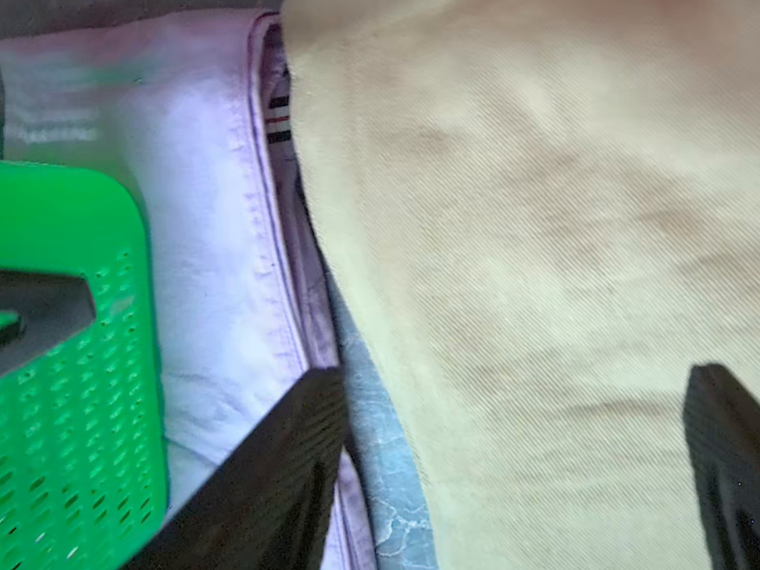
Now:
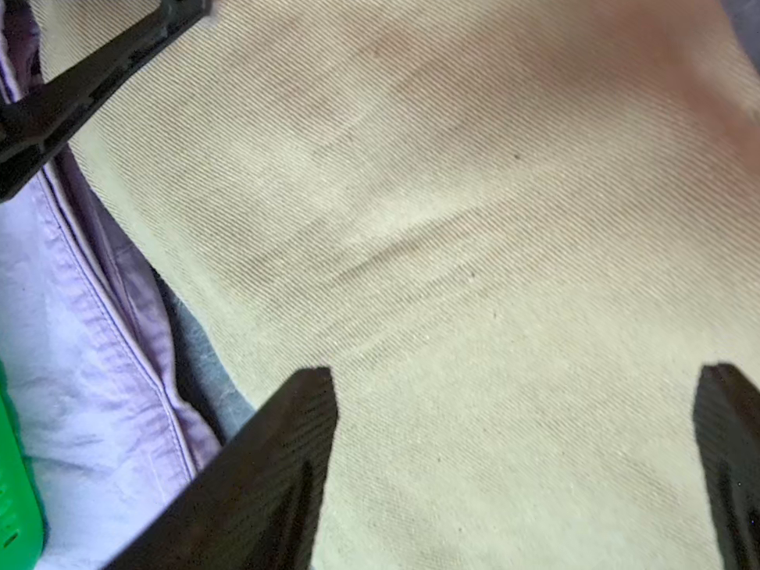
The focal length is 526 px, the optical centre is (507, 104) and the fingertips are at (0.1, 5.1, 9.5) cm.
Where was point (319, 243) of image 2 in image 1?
[548, 371]
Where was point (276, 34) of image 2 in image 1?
[550, 168]
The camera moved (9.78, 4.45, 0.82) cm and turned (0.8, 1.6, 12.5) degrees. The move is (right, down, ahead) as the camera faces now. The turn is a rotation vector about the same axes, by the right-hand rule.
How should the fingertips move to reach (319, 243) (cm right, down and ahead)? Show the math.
Same point in image 1: (548, 371)
Lens distortion: small
Without the rotation = (548, 371) rotated by (-0.8, -1.6, -12.5) degrees = (591, 366)
Shift in x = 591 - 319 = 272 px
Pixels from centre = 591 - 507 = 84 px
Depth = (focal length * move right - pixels from centre * move ahead) / shift = (526 * 9.78 - 84 * 0.82) / 272 = (5144.28 - 68.88) / 272 = 5075.4 / 272 = 18.7 cm
Right of the camera ≈ -6.6 cm
Down from the camera ≈ 4.6 cm
From the fingertips = (right, down, depth) - fingertips = (-6.6, 4.6, 18.7) - (0.1, 5.1, 9.5) = (-6.7, -0.5, 9.2) cm
Between the fingers? no
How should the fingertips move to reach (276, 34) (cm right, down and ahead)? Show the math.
Same point in image 1: (550, 168)
Lens distortion: small
Without the rotation = (550, 168) rotated by (-0.8, -1.6, -12.5) degrees = (549, 166)
Shift in x = 549 - 276 = 273 px
Pixels from centre = 549 - 507 = 42 px
Depth = (focal length * move right - pixels from centre * move ahead) / shift = (526 * 9.78 - 42 * 0.82) / 273 = (5144.28 - 34.44) / 273 = 5109.84 / 273 = 18.7 cm
Right of the camera ≈ -8.2 cm
Down from the camera ≈ -2.3 cm
From the fingertips = (right, down, depth) - fingertips = (-8.2, -2.3, 18.7) - (0.1, 5.1, 9.5) = (-8.3, -7.4, 9.2) cm
Between the fingers? no
